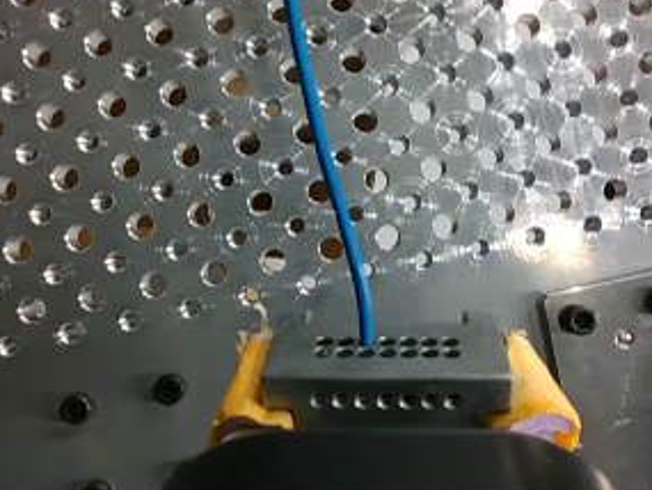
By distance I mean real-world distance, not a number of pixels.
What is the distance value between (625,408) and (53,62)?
22.3cm

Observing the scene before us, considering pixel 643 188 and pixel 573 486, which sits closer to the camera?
pixel 573 486

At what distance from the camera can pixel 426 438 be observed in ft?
0.266

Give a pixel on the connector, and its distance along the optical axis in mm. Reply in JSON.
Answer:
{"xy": [387, 372], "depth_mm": 108}

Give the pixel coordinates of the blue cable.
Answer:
(330, 163)

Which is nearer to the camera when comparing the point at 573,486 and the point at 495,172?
the point at 573,486

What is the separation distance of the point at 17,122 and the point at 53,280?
0.052 metres

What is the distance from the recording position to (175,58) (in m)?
0.232

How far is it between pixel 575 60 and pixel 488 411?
165 mm

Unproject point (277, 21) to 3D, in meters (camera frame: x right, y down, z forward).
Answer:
(-0.016, -0.074, 0.234)

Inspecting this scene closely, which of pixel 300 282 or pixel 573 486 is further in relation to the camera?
pixel 300 282

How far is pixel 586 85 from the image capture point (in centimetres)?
23.3

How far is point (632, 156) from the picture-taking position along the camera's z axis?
0.233m

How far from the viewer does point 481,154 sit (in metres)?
0.233

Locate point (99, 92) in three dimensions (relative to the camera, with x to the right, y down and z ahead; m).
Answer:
(-0.073, -0.049, 0.233)

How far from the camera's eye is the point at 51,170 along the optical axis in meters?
0.234

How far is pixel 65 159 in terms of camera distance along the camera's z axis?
0.766 ft

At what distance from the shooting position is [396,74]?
233 mm

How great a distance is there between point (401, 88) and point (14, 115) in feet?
0.414
